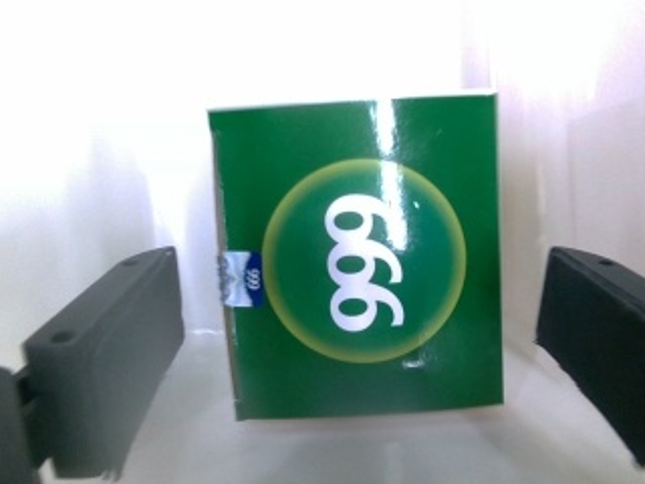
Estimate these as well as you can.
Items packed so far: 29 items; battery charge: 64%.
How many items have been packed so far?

So far, 29 items have been packed.

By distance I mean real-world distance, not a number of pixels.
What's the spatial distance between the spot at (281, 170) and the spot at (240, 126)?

Approximately 1.6 centimetres.

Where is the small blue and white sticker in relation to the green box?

The small blue and white sticker is on the left edge of the green box.

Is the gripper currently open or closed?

The gripper is open.

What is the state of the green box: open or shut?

It is shut.

